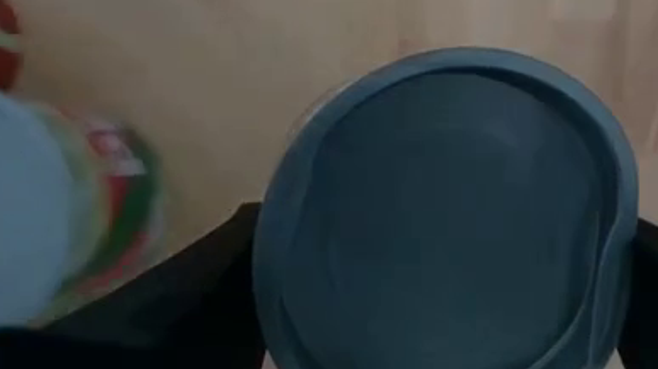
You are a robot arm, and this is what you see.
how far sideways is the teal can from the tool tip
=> left 0.2 centimetres
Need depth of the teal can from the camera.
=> 9.2 centimetres
